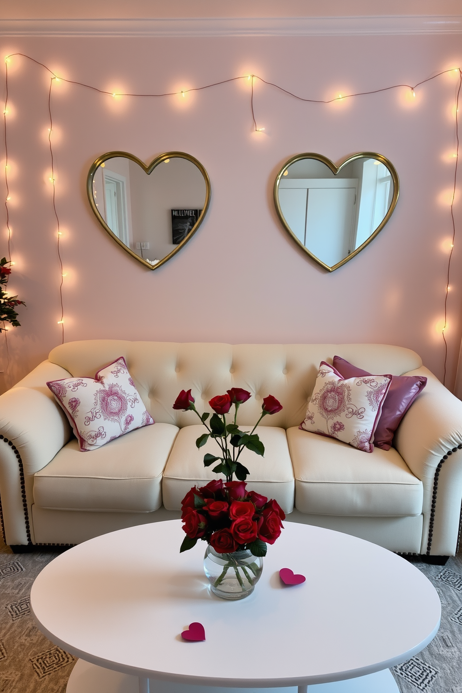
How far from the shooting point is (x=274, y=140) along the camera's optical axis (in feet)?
8.98

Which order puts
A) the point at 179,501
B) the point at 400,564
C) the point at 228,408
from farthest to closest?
the point at 179,501 → the point at 400,564 → the point at 228,408

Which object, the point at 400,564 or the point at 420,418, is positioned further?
the point at 420,418

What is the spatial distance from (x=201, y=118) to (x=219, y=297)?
102 cm

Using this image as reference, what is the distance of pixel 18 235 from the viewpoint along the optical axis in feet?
9.53

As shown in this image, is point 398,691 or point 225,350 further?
point 225,350

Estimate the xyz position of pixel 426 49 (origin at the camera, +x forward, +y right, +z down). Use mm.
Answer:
(2619, 1068, -1624)

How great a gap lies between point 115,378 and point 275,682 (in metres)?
1.64

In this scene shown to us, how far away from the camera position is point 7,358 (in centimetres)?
306

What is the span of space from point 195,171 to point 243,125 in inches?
14.8

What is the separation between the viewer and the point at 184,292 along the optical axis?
292 cm

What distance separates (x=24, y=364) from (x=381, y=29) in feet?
9.36

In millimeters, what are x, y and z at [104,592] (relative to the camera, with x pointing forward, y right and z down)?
(1378, -364, 707)

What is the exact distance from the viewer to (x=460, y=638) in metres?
1.75

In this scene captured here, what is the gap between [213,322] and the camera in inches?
116

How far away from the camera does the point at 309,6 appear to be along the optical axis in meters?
2.45

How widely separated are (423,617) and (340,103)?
2522 mm

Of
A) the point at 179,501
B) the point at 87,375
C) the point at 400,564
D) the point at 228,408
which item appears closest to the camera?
the point at 228,408

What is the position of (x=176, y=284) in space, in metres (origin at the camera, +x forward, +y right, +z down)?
(2.91, -0.33, -0.38)

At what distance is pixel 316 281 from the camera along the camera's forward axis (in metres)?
2.88

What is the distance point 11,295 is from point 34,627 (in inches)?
75.2

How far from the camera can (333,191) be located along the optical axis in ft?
9.05

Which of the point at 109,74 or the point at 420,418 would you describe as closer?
the point at 420,418
